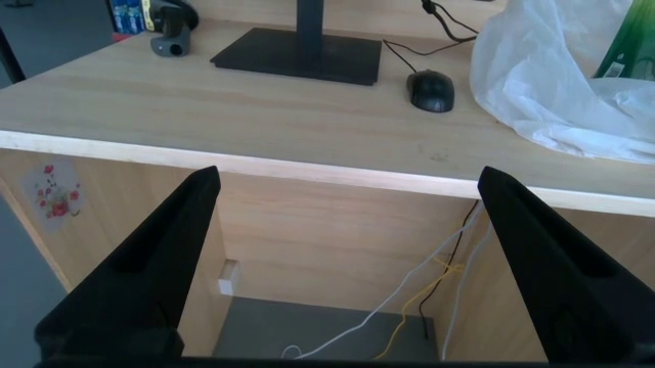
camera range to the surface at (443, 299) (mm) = 1037
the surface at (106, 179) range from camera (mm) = 480
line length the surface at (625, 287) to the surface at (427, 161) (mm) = 233
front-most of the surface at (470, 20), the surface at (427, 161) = surface at (427, 161)
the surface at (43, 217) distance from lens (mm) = 436
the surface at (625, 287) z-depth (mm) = 75
